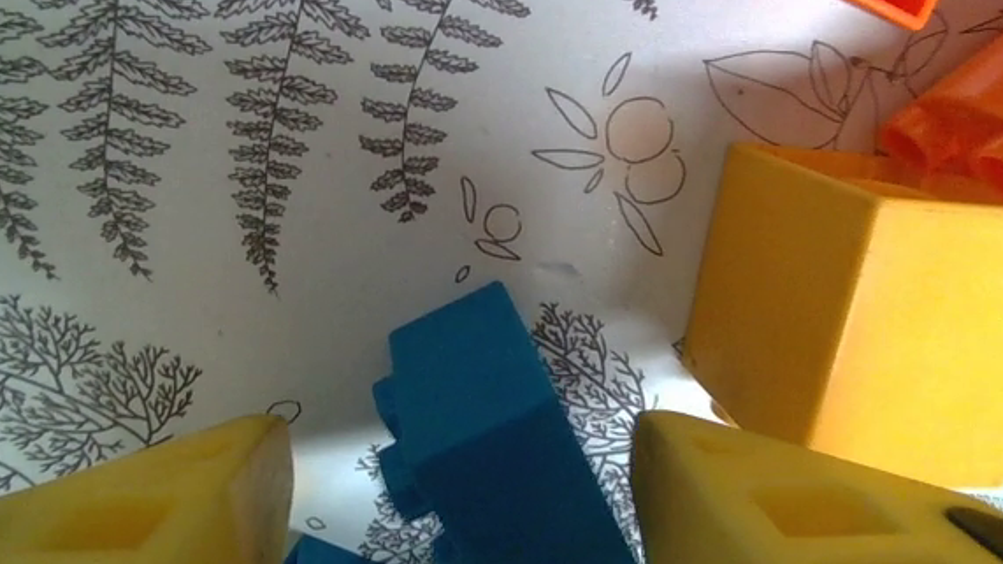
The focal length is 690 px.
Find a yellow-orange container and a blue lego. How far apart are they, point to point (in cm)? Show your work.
Yellow-orange container: at (847, 327), depth ≈ 8.2 cm
Blue lego: at (487, 455), depth ≈ 8.1 cm
Gap across the image ≈ 4.6 cm
Depth gap = 8.2 − 8.1 = 0.1 cm
Distance = √(gap across the image² + depth gap²) = √(4.6² + 0.1²) = 4.6 cm
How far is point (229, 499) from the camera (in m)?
0.071
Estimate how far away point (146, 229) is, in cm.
9.6
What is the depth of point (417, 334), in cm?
10.1
